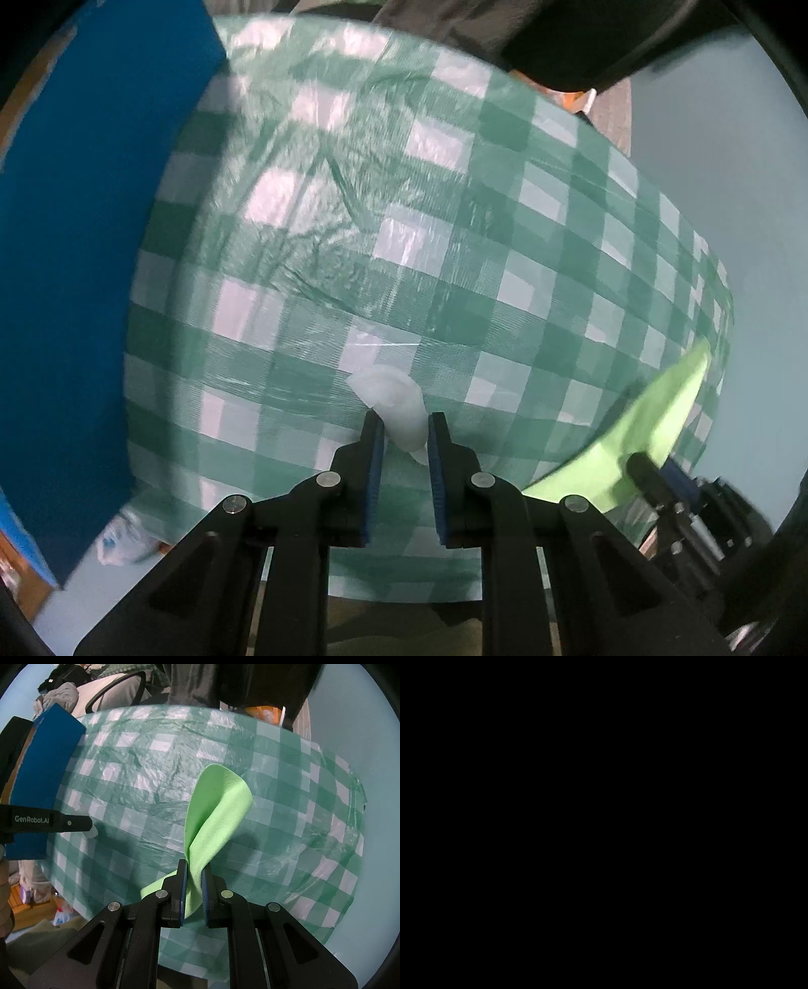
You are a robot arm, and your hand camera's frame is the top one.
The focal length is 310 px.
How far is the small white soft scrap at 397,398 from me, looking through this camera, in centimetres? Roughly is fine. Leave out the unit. 15
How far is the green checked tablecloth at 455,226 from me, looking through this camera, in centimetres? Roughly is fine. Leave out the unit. 15
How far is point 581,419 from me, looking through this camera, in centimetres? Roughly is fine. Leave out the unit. 18
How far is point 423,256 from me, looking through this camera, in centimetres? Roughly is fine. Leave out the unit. 15
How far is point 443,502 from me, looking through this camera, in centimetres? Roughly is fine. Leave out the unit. 7
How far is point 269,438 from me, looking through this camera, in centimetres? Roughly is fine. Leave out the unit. 15
